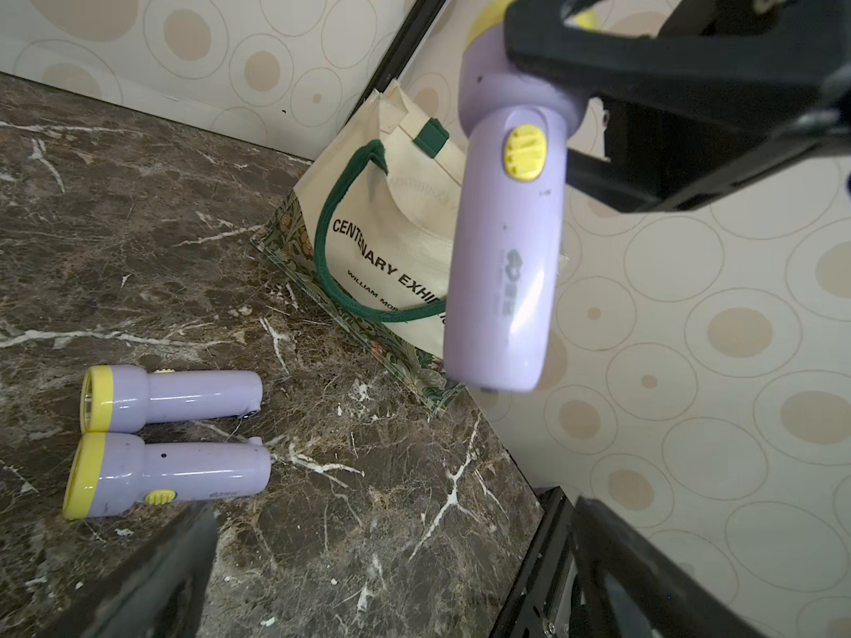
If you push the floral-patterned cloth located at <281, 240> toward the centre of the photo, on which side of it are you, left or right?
Left.
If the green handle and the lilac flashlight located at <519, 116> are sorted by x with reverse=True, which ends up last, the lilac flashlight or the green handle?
The green handle.
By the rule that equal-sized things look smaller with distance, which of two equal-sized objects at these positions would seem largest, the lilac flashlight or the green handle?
The lilac flashlight.
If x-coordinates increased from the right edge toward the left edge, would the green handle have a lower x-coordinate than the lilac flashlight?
No.
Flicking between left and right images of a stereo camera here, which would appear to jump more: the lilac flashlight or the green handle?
The lilac flashlight.
